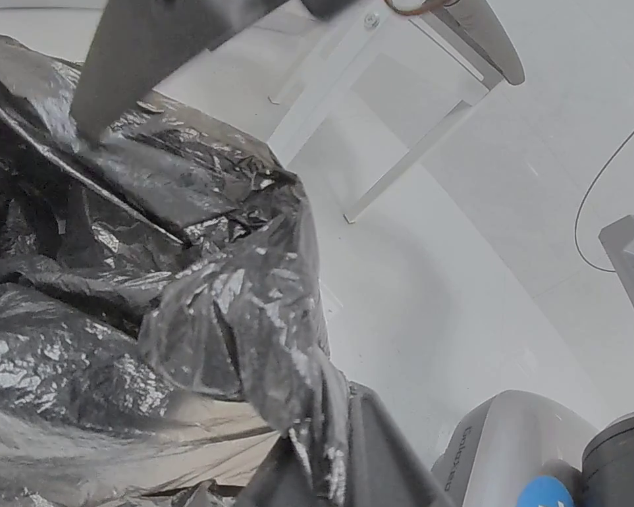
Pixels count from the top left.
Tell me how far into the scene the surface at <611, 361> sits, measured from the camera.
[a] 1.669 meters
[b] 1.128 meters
[b]
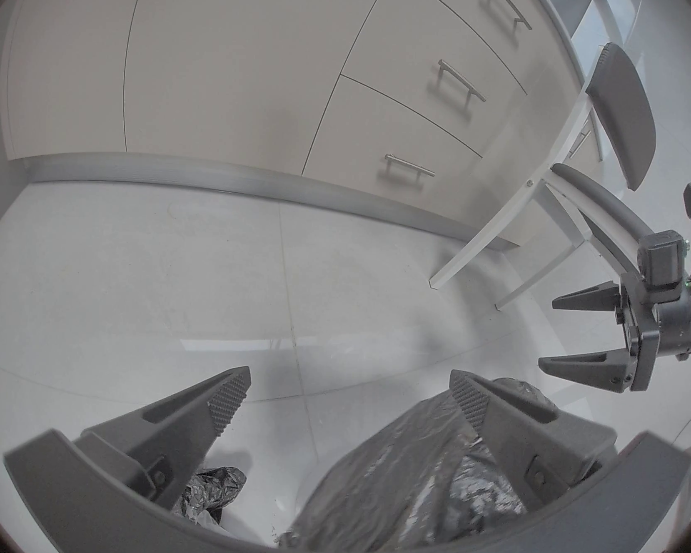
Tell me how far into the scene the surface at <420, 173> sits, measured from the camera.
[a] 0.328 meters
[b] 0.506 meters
[b]
